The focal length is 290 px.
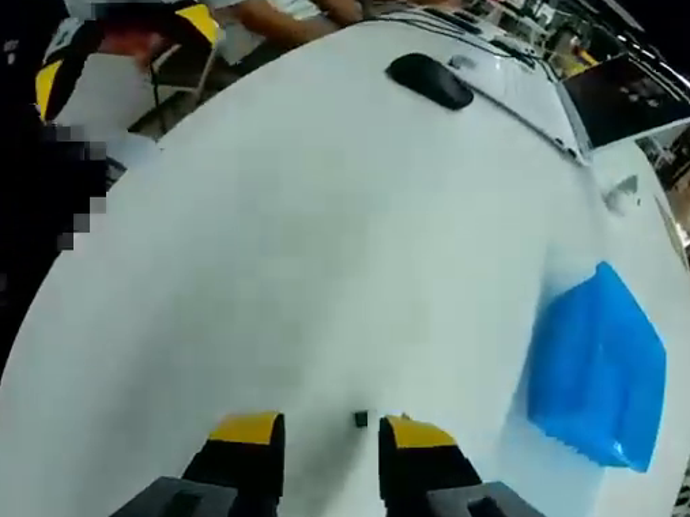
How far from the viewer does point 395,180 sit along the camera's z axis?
201 mm

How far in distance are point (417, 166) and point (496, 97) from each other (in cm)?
22.6

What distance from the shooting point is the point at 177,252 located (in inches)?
5.92

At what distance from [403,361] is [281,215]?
111mm

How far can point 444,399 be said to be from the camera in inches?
5.50

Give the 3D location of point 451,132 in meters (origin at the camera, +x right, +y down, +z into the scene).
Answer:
(0.103, -0.123, 0.246)

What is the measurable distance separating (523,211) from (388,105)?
157 millimetres

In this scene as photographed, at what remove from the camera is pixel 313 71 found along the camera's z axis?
259 millimetres

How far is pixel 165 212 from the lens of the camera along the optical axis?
0.16 meters

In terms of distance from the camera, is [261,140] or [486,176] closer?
[261,140]

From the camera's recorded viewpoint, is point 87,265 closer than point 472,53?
Yes

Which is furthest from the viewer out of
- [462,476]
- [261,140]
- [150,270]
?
[261,140]

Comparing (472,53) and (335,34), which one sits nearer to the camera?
(335,34)

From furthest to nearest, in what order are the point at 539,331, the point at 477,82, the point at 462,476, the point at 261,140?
1. the point at 477,82
2. the point at 261,140
3. the point at 539,331
4. the point at 462,476

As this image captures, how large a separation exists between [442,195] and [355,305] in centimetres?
11.1

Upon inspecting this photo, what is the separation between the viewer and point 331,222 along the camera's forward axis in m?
0.18

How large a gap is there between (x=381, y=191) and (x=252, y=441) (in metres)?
0.17

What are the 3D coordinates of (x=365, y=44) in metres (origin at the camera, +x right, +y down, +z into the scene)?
(0.032, -0.300, 0.319)

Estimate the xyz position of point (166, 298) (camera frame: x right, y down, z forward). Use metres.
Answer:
(-0.099, 0.021, 0.138)

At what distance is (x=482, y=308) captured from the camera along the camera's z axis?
16.9 cm

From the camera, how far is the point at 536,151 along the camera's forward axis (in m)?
0.28

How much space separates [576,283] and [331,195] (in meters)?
0.23

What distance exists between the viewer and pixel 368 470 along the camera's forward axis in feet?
0.38
